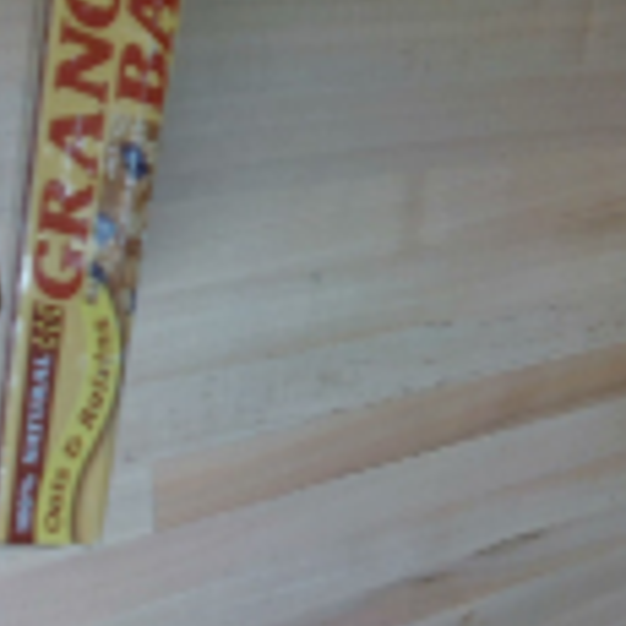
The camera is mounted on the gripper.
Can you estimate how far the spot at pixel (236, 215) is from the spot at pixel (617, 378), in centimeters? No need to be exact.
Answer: 31
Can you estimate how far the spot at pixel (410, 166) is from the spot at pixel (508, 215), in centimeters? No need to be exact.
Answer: 8
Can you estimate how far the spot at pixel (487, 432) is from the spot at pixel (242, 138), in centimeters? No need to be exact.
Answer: 24
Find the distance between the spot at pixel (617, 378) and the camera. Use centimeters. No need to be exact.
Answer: 50
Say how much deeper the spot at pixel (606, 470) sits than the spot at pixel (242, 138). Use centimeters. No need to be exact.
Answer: 17
